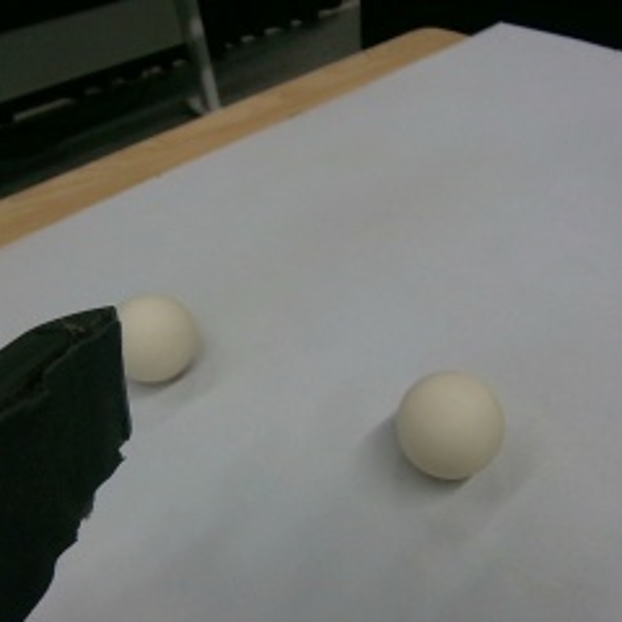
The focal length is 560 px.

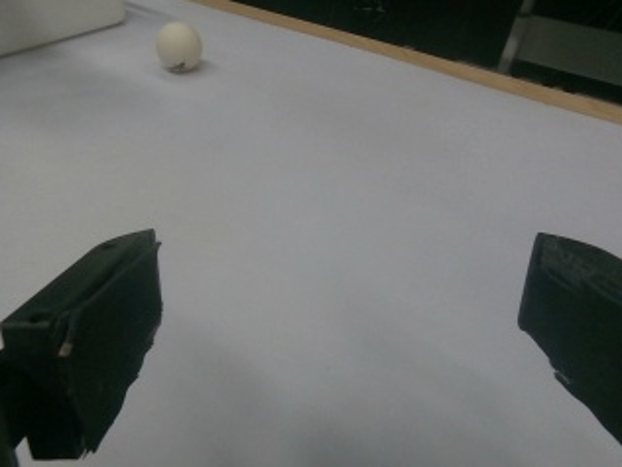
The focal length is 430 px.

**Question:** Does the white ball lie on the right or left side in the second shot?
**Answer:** left

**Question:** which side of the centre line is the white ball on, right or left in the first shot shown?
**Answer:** right

